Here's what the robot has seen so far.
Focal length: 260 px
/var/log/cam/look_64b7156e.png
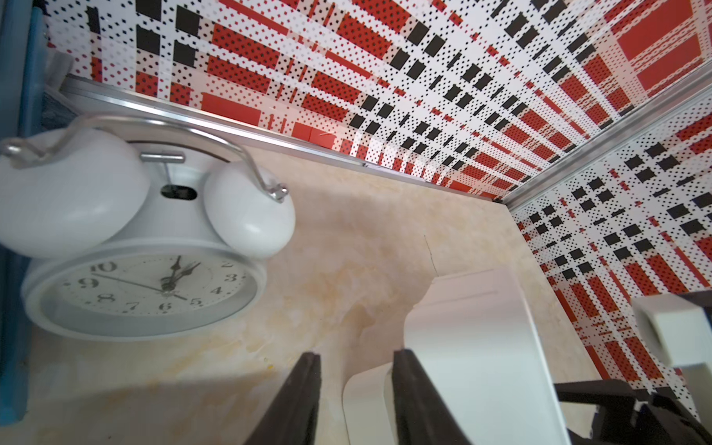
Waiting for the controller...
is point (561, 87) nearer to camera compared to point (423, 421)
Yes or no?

no

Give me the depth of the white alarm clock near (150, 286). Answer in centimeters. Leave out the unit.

14.7

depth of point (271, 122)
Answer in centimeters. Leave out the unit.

36.4

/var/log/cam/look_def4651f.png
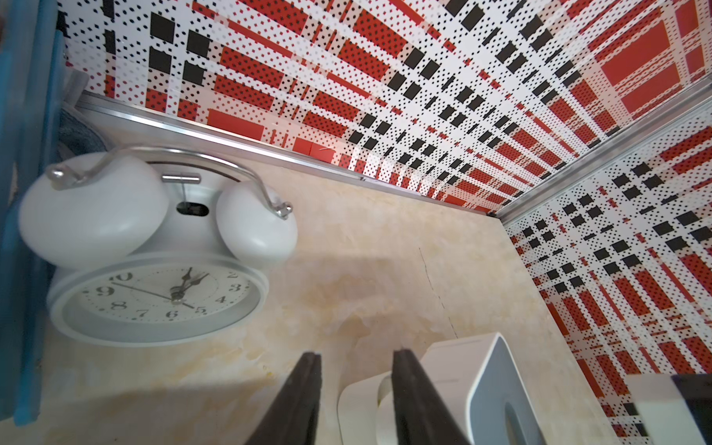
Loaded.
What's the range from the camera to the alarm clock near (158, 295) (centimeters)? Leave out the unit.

14.6

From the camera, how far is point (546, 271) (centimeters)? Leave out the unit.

65.4

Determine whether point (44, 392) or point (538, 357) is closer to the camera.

point (44, 392)

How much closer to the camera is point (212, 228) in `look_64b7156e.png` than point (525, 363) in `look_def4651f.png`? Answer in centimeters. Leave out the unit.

31.1

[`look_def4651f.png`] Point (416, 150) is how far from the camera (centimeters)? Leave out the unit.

47.9

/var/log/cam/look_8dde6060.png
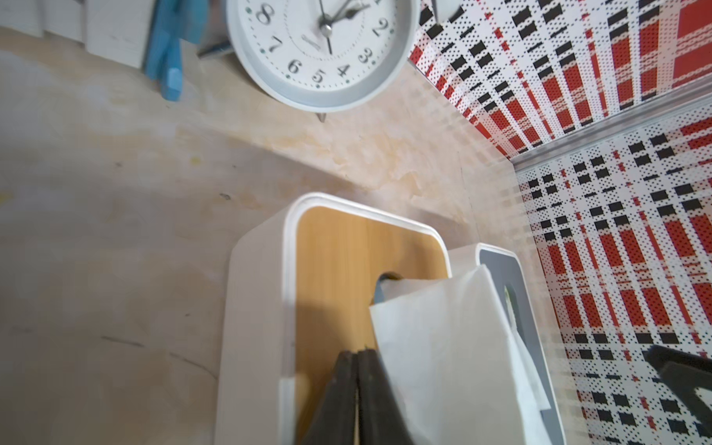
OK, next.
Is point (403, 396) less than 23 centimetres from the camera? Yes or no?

yes

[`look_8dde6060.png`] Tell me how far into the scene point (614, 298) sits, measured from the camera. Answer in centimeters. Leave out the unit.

58.5

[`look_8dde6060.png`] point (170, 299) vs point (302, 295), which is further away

point (170, 299)

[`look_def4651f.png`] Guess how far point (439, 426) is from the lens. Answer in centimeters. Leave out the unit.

6.2

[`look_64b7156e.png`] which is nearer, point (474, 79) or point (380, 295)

point (380, 295)

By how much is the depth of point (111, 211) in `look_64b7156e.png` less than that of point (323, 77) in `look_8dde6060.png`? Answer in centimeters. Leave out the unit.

7.9

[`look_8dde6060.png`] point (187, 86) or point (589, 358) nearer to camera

point (187, 86)

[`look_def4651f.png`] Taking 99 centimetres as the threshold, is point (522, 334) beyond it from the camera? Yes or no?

no

